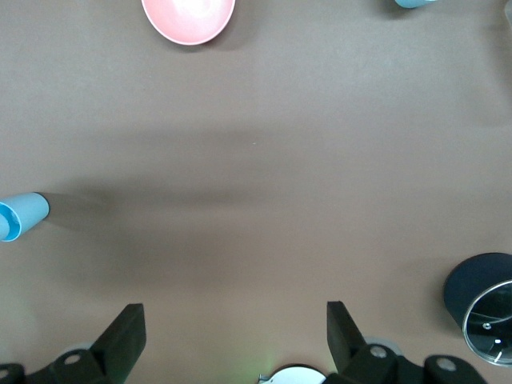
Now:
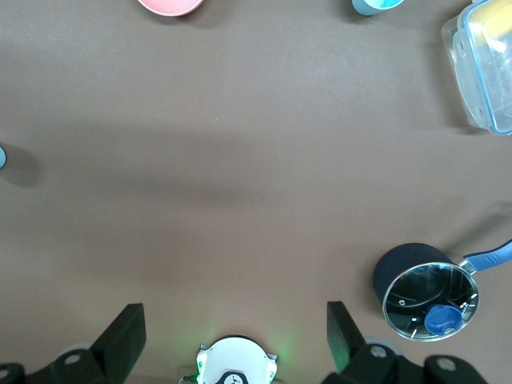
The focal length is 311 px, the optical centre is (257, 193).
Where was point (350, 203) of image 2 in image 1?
[410, 216]
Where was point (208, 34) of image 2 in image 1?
[236, 55]
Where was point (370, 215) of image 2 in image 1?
[433, 227]
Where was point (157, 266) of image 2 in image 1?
[207, 300]
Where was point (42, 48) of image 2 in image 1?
[71, 95]
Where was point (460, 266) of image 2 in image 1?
out of view
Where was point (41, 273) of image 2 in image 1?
[94, 315]
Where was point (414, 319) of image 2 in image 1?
[497, 341]
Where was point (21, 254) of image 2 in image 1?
[74, 298]
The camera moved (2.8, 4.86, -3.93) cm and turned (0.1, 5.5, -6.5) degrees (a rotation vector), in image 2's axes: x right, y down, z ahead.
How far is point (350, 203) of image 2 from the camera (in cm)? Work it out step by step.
In image 1: (410, 216)
Lens distortion: small
With the camera's turn undone = (410, 216) rotated by (-0.1, -5.5, 6.5) degrees = (371, 230)
Shift in y = 230 - 203 = 27 px
Pixels from centre = 230 - 193 = 37 px
Depth = (focal length * move down - pixels from centre * move ahead) / shift = (311 * 4.86 - 37 * (-3.93)) / 27 = (1511.46 - (-145.41)) / 27 = 1656.87 / 27 = 61.4 cm
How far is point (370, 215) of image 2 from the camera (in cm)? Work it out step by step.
In image 1: (433, 227)
Lens distortion: small
With the camera's turn undone = (433, 227) rotated by (-0.1, -5.5, 6.5) degrees = (391, 243)
Shift in y = 243 - 215 = 28 px
Pixels from centre = 243 - 193 = 50 px
Depth = (focal length * move down - pixels from centre * move ahead) / shift = (311 * 4.86 - 50 * (-3.93)) / 28 = (1511.46 - (-196.5)) / 28 = 1707.96 / 28 = 61.0 cm
